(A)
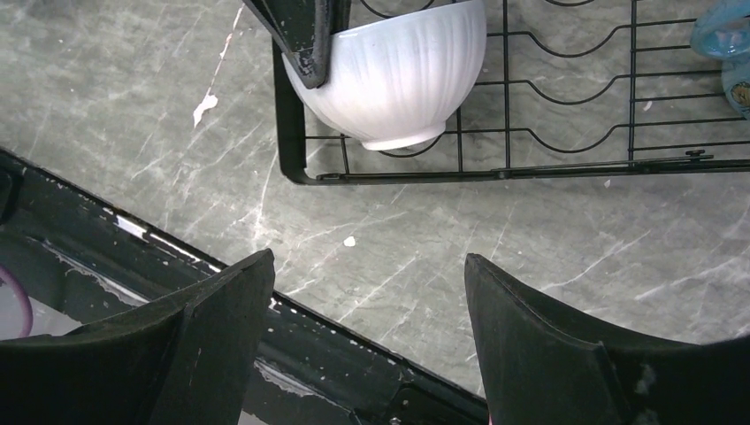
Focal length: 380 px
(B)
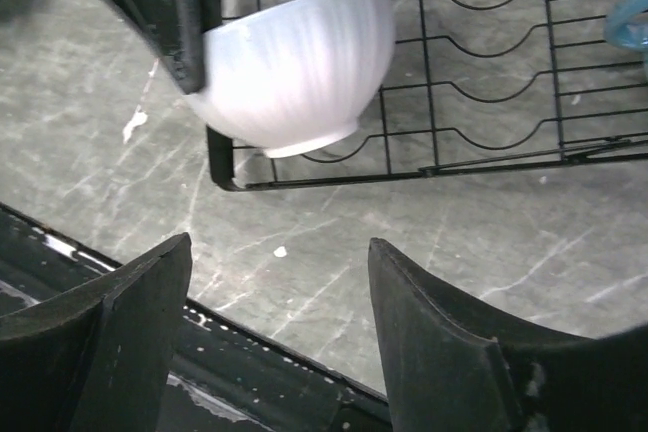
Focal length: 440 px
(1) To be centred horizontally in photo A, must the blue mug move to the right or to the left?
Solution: Left
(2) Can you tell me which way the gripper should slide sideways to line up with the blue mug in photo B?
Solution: Right
